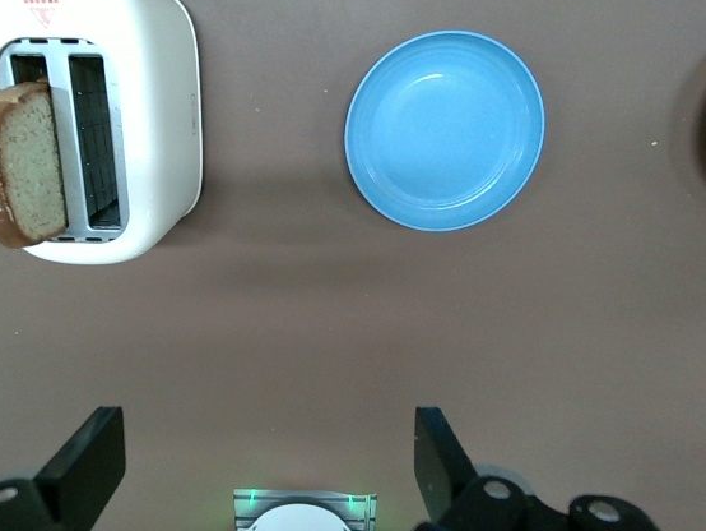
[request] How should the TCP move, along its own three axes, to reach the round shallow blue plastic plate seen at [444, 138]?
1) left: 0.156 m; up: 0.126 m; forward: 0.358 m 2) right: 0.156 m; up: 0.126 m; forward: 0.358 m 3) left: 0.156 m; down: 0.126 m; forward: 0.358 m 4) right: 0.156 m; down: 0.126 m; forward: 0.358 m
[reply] 2
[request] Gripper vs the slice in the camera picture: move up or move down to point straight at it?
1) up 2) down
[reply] 1
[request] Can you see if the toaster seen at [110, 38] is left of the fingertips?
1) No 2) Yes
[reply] 2
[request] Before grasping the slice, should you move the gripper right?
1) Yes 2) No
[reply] 2
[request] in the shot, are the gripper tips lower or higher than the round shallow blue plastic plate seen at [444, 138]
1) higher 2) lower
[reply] 2
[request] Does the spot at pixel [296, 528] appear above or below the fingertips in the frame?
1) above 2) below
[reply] 2
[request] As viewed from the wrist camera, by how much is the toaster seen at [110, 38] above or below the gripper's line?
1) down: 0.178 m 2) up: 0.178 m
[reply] 2
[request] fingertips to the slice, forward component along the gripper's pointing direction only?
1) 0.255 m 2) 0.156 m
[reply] 2
